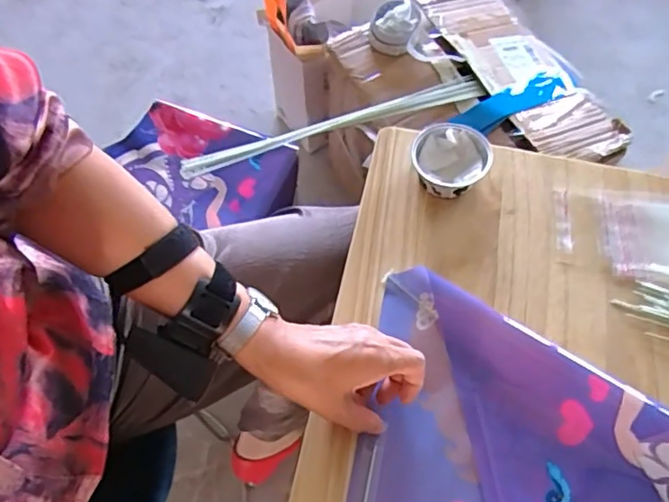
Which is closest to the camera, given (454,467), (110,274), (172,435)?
(110,274)

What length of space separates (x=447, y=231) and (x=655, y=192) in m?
0.234

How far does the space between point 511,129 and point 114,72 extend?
1.041 meters

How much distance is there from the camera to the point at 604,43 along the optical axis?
1.584 m

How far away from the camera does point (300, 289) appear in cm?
62.4

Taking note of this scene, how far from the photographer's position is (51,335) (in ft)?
1.412

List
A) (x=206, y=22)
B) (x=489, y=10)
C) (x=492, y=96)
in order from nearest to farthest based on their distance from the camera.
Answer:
(x=492, y=96), (x=489, y=10), (x=206, y=22)

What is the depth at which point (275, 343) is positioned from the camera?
1.480 ft

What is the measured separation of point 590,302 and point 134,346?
0.430 m

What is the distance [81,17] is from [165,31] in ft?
0.872

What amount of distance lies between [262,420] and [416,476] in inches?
16.14

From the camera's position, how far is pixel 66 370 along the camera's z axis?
1.394 ft

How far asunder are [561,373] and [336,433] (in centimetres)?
20.6

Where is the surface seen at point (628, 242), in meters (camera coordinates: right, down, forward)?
(0.309, -0.009, 0.617)

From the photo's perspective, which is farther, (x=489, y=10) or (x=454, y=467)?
(x=489, y=10)

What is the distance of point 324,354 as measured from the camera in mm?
457

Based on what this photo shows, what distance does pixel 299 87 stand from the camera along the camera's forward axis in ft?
4.045

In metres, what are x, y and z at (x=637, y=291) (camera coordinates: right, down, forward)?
(0.302, 0.041, 0.586)

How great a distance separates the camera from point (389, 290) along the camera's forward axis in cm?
58.4

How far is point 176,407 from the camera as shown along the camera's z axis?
601 mm

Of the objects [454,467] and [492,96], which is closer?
[454,467]

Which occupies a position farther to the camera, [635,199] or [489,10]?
[489,10]

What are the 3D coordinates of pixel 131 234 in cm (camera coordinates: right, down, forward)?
(-14.7, -1.2, 42.4)
